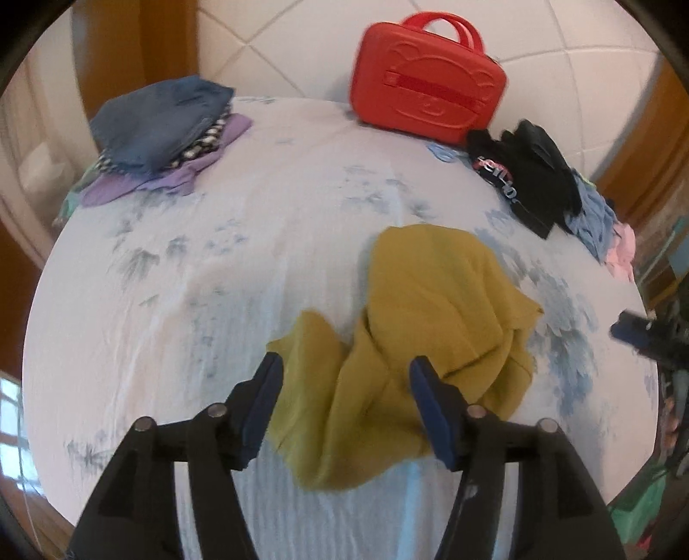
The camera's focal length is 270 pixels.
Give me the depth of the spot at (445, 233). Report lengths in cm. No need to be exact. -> It's about 26 centimetres away.
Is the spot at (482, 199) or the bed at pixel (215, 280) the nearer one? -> The bed at pixel (215, 280) is the nearer one.
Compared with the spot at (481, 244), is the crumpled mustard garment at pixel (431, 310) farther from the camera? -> no
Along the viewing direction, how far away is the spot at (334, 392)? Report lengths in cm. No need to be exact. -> The depth is 18 centimetres.
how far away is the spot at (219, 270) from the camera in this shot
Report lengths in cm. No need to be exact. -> It's about 26 centimetres away.
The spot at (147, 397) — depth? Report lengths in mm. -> Approximately 179 millimetres.
